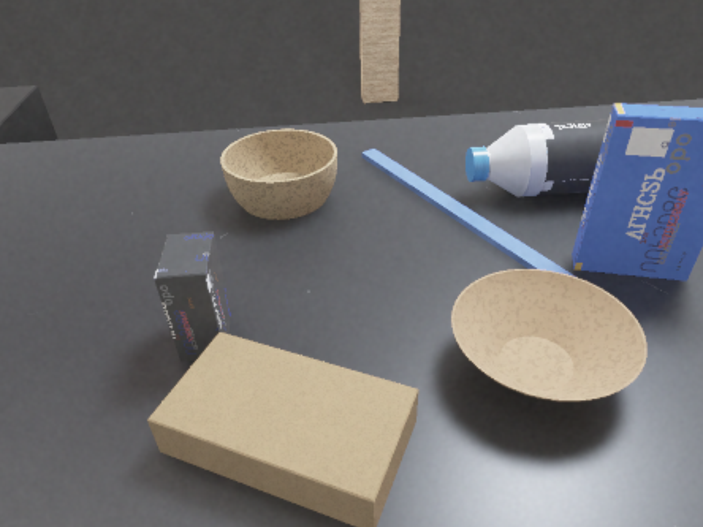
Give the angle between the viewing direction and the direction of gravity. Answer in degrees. Approx. 52 deg.
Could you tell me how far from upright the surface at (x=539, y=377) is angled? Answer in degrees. Approx. 90 deg.
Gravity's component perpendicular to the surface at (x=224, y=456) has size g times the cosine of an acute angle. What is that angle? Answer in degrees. Approx. 89 deg.
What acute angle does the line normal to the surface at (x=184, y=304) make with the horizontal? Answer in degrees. Approx. 0 deg.
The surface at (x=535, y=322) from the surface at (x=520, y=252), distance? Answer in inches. Approx. 3 in.
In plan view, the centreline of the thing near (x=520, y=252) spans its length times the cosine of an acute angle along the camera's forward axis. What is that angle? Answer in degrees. Approx. 32 deg.
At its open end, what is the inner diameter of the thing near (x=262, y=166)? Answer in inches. Approx. 4 in.
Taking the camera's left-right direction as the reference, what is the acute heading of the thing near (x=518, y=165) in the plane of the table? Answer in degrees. Approx. 5 deg.
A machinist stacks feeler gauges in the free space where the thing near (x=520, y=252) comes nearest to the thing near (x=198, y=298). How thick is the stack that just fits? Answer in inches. Approx. 8 in.
